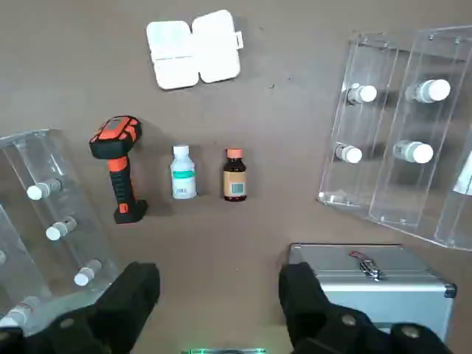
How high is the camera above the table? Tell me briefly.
The camera is at 55.9 centimeters.
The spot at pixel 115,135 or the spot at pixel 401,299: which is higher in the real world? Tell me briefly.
It's the spot at pixel 401,299.
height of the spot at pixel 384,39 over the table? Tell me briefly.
It's 0.0 centimeters up.
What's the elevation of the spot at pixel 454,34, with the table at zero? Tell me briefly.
It's 1.5 centimeters up.
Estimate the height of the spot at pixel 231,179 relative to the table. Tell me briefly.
It's 4.0 centimeters up.
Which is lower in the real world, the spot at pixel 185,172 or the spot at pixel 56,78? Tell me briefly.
The spot at pixel 56,78 is lower.
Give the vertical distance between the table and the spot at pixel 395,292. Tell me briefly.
It's 15.8 centimeters up.
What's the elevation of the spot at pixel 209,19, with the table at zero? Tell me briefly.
It's 2.4 centimeters up.
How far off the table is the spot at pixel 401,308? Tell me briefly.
Its height is 15.9 centimeters.
